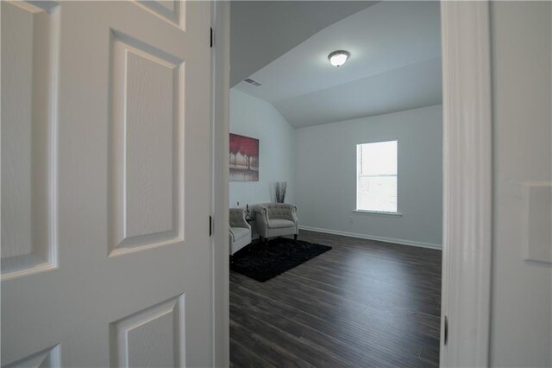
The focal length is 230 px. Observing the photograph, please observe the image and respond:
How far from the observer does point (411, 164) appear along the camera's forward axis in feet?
15.3

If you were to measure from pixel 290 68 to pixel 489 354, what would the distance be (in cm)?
397

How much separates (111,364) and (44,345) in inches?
7.9

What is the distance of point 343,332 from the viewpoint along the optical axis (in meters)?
1.96

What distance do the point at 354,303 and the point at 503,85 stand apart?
249 centimetres

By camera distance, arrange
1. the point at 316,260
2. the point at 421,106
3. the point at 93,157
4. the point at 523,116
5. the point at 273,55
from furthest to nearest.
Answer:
the point at 421,106 > the point at 316,260 > the point at 273,55 > the point at 93,157 > the point at 523,116

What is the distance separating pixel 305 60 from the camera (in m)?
3.46

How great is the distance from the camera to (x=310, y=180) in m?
6.05

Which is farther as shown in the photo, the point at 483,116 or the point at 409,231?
the point at 409,231

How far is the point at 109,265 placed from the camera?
64cm

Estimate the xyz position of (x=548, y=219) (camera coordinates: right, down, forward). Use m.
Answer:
(0.50, 0.07, 0.42)

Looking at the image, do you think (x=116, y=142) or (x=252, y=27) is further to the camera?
(x=252, y=27)

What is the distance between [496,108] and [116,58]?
37.6 inches

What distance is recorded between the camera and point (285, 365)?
161 centimetres

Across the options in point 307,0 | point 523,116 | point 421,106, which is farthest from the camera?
point 421,106

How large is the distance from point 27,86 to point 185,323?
84 centimetres

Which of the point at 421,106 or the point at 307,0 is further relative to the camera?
the point at 421,106

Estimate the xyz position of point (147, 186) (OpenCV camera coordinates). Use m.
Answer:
(-0.41, 0.01, 0.74)

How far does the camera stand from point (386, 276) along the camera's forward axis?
316 cm

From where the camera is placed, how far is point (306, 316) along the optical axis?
86.4 inches

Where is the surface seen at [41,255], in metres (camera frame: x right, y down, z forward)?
(-0.55, 0.17, 0.53)

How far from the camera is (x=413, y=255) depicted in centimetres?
405

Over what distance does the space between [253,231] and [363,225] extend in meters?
2.52
